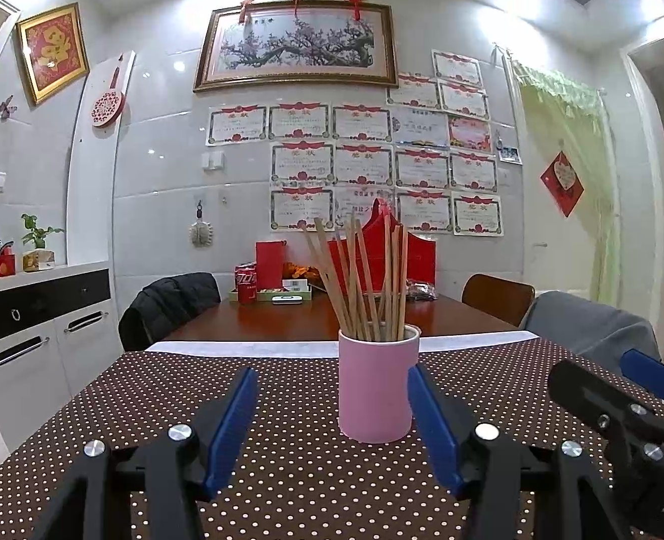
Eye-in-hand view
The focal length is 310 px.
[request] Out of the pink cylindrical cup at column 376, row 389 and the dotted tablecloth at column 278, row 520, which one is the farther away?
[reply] The pink cylindrical cup is further.
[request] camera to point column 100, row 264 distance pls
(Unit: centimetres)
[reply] 117.5 centimetres from the camera.
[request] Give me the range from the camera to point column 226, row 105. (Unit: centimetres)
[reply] Somewhere near 125.1 centimetres.
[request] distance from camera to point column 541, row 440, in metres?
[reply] Estimated at 0.232 metres.
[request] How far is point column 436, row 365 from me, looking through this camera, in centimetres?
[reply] It's about 46.3 centimetres away.
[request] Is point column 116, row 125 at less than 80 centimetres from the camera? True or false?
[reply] false
